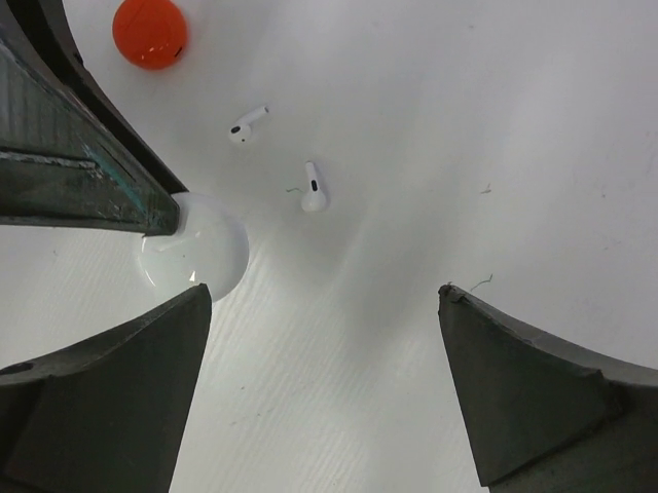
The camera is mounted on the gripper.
Would the left arm have the shorter reach to the red disc, if arms stood at the photo's left and right edges?
=> Yes
Which side edge of the image is the red disc not close to, right or left?
=> Right
In a NumPy image array indexed as img[row, col] with row 0 at the top, is the row index of the red disc smaller than that of the earbud at pixel (241, 130)?
=> Yes
